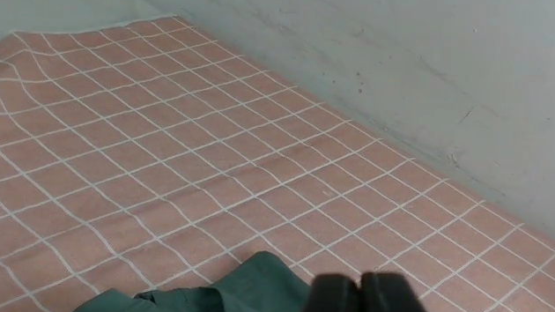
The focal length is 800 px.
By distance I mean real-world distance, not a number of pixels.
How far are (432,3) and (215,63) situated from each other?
1.054 feet

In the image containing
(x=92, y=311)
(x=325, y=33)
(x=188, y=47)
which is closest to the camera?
(x=92, y=311)

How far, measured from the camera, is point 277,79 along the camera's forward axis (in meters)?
1.036

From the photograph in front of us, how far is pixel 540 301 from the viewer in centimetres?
73.4

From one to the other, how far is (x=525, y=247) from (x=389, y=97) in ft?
0.797

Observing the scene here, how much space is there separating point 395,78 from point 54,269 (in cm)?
44.9

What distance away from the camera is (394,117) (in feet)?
3.095

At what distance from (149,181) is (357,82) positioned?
30.5 centimetres

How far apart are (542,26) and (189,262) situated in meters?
0.409

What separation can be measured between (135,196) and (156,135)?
0.393 ft

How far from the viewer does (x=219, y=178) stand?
822 millimetres

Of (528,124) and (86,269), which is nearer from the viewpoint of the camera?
(86,269)

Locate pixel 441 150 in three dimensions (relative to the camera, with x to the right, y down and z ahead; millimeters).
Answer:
(189, -6, 907)

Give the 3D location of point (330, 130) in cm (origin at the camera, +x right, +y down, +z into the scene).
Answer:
(6.3, -3.0, 94.6)

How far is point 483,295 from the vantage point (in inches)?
28.69

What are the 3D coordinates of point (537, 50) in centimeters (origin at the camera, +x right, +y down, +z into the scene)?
(26.1, -10.6, 78.4)

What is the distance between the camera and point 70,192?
760 mm

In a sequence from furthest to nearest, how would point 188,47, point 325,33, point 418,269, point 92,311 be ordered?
point 188,47, point 325,33, point 418,269, point 92,311

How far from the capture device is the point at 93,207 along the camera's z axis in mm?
748

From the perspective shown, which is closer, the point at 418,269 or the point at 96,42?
the point at 418,269

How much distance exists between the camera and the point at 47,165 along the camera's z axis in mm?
791

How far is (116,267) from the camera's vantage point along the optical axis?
68.3 centimetres

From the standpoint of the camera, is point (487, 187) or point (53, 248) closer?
point (53, 248)
